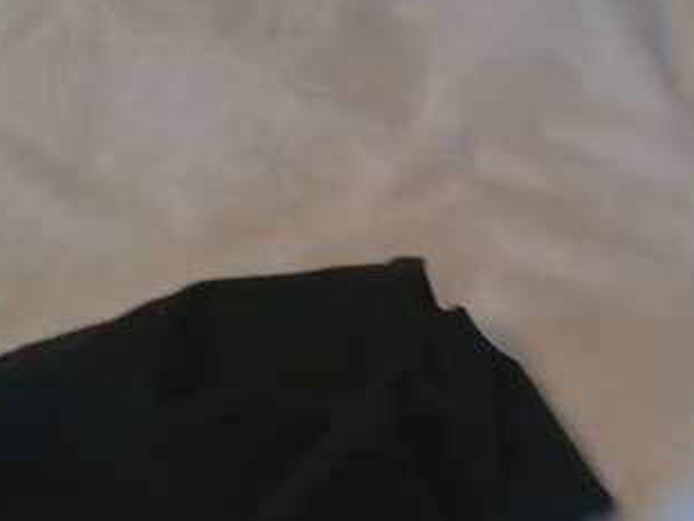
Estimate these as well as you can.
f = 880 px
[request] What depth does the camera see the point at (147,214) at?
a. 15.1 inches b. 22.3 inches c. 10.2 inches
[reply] a
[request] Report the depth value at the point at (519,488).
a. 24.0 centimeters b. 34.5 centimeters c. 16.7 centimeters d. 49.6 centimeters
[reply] a
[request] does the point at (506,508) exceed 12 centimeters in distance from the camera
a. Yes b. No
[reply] a
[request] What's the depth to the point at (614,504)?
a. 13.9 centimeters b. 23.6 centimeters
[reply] b
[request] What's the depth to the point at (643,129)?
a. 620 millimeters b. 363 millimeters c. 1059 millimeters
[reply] b
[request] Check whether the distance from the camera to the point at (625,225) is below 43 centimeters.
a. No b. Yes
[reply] b
